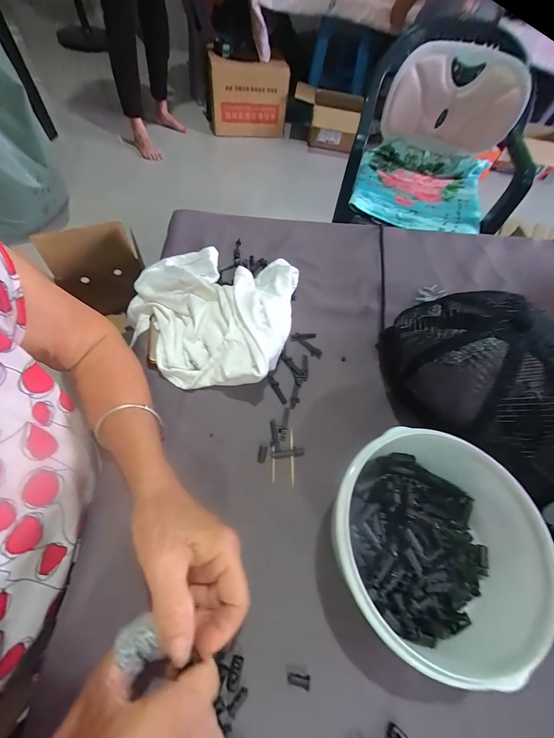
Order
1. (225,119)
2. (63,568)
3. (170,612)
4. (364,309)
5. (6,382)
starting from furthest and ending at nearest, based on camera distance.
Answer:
(225,119) > (364,309) > (63,568) > (6,382) > (170,612)

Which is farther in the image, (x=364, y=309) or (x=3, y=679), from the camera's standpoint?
(x=364, y=309)

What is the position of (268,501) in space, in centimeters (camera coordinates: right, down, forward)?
(-0.8, 13.1, 28.8)

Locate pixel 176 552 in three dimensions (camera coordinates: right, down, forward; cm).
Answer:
(-6.7, 12.3, 19.6)

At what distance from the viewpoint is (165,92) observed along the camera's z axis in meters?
1.51

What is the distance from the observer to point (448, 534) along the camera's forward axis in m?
0.26

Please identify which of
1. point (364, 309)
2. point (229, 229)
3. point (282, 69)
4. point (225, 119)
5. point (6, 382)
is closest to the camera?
point (6, 382)

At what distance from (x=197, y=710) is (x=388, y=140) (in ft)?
3.74

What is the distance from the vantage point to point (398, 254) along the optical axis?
477 mm

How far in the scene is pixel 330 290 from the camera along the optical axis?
435 mm

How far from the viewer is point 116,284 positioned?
35.57 inches

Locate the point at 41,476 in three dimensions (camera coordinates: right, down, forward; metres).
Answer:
(-0.181, 0.082, 0.225)

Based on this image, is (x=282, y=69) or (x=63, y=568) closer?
(x=63, y=568)

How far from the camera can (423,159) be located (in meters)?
0.86

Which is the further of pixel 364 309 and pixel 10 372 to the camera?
pixel 364 309

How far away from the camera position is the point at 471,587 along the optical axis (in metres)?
0.26

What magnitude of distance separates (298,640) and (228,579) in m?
0.10

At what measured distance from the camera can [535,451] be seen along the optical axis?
267 mm

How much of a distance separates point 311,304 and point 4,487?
36.8 cm

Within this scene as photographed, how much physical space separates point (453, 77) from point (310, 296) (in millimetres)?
763

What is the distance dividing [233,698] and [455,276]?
568mm

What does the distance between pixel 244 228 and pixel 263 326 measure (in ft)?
0.77

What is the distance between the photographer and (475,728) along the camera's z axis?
0.732ft
